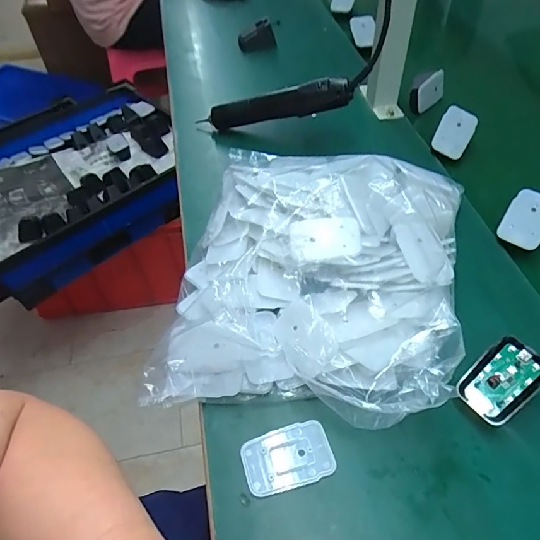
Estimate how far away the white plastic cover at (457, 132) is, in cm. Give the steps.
Edge pixels: (466, 110), (442, 154)
Physical size ≈ 6.8 cm
Size in the image = √((466 - 442)² + (154 - 110)²) = 50 px
Focal length ≈ 430 px
Distance = focal length × physical size / size in the image = 430 × 6.8 / 50 = 58.5 cm
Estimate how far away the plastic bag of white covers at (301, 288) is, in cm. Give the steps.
Edge pixels: (152, 356), (464, 356)
Physical size ≈ 31.0 cm
Size in the image = 464 - 152 = 312 px
Distance = focal length × physical size / size in the image = 430 × 31.0 / 312 = 42.7 cm
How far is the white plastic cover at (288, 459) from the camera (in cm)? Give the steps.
Edge pixels: (244, 472), (329, 444)
Physical size ≈ 7.1 cm
Size in the image = √((329 - 244)² + (472 - 444)²) = 89 px
Distance = focal length × physical size / size in the image = 430 × 7.1 / 89 = 34.3 cm
